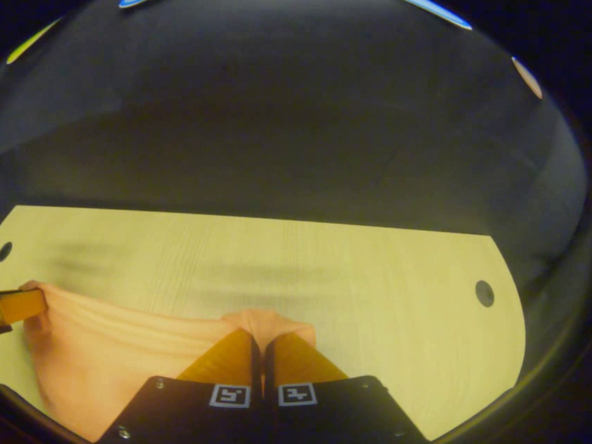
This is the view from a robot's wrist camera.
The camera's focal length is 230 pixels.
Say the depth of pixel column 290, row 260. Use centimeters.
29.5 centimeters or so.
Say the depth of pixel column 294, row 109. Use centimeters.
20.6 centimeters or so.
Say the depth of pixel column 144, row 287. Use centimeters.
22.3 centimeters or so.
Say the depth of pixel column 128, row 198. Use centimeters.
29.6 centimeters or so.
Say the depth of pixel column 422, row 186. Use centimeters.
28.8 centimeters or so.
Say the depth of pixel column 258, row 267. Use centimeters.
27.9 centimeters or so.
